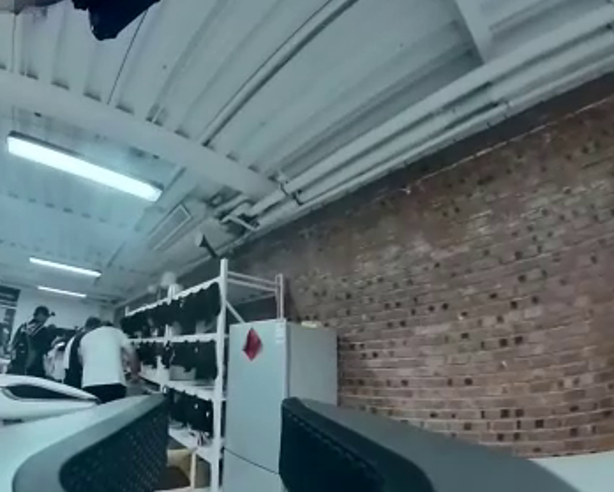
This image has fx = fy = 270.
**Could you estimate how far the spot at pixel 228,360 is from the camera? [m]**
1.62

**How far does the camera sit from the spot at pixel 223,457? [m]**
1.36

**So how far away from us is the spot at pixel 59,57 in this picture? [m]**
0.98

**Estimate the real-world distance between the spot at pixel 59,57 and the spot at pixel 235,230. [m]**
2.07

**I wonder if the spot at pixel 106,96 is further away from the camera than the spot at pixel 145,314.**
No.

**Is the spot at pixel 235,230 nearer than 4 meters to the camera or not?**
Yes.

